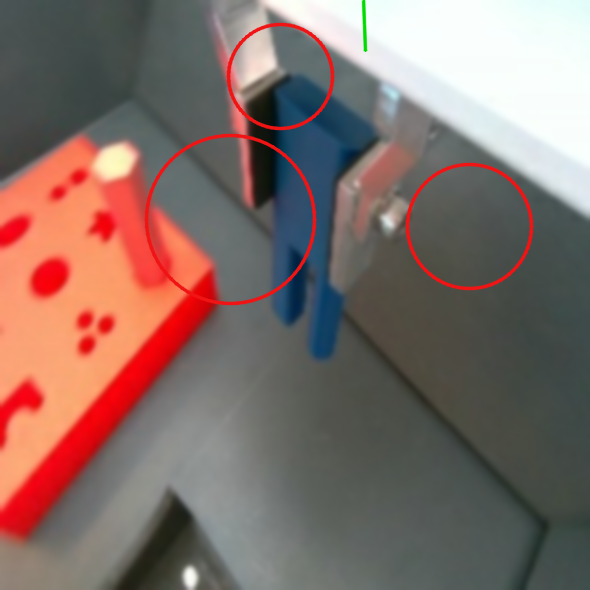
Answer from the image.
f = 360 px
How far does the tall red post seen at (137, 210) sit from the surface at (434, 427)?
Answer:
Roughly 30.2 centimeters.
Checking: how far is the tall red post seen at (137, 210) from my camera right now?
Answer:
Roughly 28.3 centimeters.
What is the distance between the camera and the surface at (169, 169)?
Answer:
Roughly 48.1 centimeters.
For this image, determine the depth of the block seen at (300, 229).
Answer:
Roughly 14.6 centimeters.
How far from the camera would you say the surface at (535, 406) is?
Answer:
Roughly 29.8 centimeters.
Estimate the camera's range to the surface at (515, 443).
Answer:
Roughly 30.8 centimeters.
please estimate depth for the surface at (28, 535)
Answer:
Roughly 29.3 centimeters.
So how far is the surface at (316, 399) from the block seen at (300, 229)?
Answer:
Roughly 22.7 centimeters.
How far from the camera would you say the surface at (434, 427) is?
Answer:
Roughly 34.1 centimeters.
